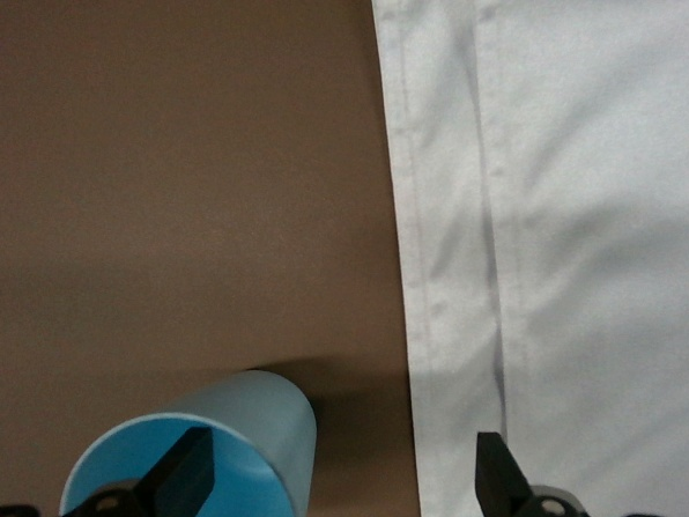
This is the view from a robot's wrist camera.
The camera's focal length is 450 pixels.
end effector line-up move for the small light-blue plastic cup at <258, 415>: left 3.0 cm, then up 1.7 cm
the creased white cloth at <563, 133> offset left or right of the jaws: right 9.4 cm
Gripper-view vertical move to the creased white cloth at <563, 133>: up
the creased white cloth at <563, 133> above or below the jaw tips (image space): above
